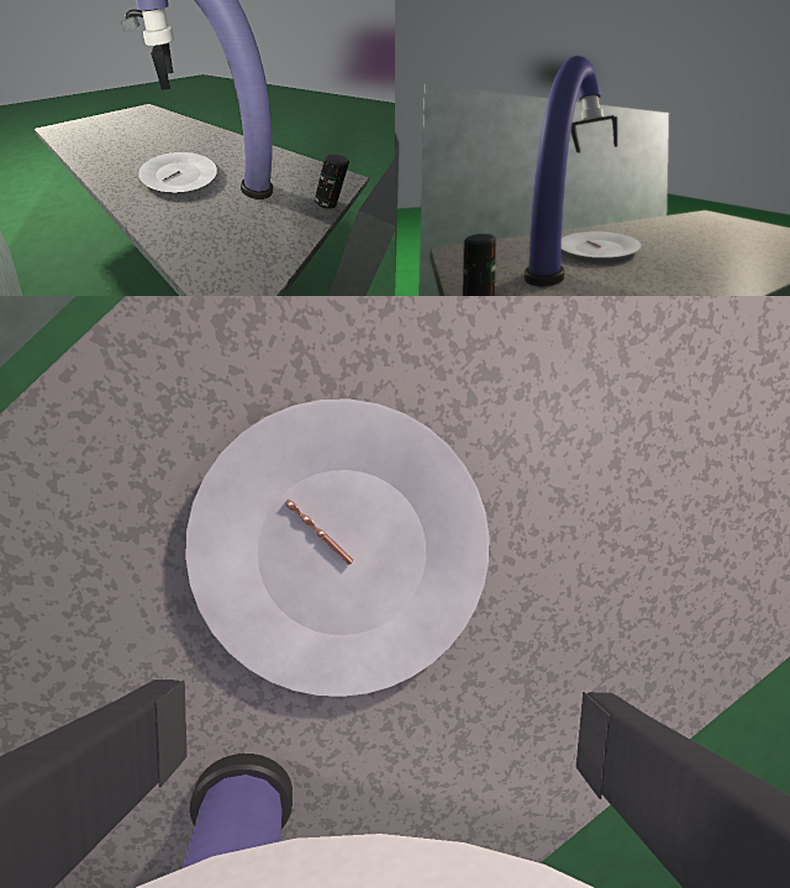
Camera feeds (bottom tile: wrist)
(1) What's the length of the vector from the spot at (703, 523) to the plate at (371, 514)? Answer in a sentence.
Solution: The distance is about 32.3 cm.
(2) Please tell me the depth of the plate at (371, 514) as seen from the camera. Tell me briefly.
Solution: 41.3 cm.
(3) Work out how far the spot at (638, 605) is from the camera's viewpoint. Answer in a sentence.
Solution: That's 49.0 cm.
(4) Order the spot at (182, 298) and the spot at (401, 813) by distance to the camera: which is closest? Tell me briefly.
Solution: Going with the spot at (182, 298).
